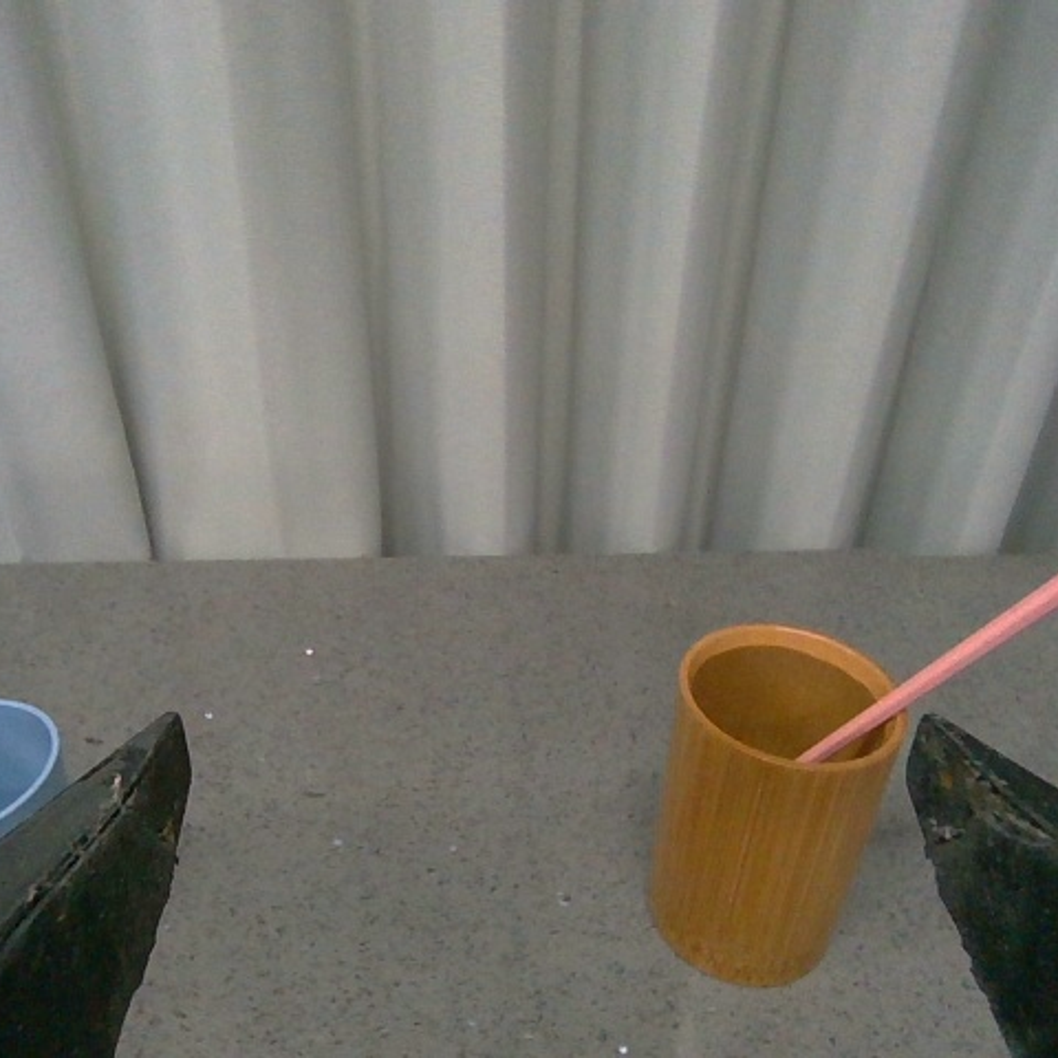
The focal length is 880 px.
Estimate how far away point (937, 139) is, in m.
0.519
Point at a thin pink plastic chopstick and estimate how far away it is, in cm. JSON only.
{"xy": [977, 644], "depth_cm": 30.0}
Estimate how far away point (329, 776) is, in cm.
46.8
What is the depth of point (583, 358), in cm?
63.8
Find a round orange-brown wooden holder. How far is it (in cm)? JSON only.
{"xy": [768, 849], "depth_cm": 32.5}
